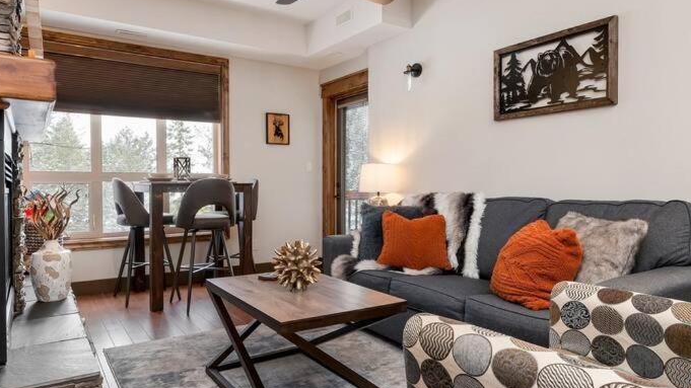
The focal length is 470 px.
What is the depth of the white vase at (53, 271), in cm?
279.3
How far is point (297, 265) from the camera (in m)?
2.219
